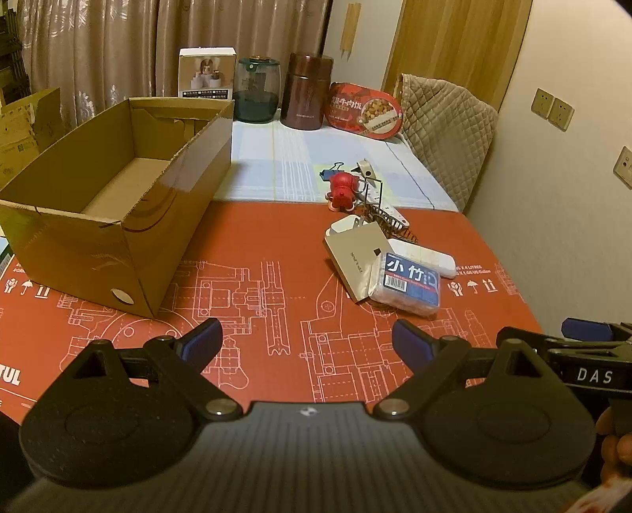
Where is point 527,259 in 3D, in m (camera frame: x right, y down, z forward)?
(0.748, 0.032, 0.804)

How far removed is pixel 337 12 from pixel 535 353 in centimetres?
150.2

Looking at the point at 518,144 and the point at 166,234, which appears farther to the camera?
the point at 518,144

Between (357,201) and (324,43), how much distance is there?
1.28 m

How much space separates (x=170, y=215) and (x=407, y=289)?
26.5 cm

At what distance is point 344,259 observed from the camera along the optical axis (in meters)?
0.35

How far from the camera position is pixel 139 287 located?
0.23m

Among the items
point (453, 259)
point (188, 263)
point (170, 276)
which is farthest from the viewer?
point (453, 259)

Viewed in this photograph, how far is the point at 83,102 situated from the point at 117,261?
1745 millimetres

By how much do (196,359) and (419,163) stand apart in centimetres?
69.7

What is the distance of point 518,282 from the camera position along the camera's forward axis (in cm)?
83.8

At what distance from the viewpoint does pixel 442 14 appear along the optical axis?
0.59 meters

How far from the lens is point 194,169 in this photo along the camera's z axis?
32.2 centimetres

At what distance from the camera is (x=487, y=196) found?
0.97 metres

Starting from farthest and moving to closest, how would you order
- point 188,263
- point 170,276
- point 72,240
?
point 188,263 > point 170,276 > point 72,240

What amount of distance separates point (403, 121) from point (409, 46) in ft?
0.78

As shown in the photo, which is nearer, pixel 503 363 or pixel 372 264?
pixel 503 363

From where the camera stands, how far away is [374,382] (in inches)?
10.33

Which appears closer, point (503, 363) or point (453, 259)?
point (503, 363)

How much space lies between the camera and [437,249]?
43.5 cm

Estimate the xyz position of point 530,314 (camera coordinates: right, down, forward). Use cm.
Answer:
(35.0, 10.1, 35.8)

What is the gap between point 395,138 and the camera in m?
0.76

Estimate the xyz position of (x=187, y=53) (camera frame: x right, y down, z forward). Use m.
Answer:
(-0.276, -0.449, 0.518)
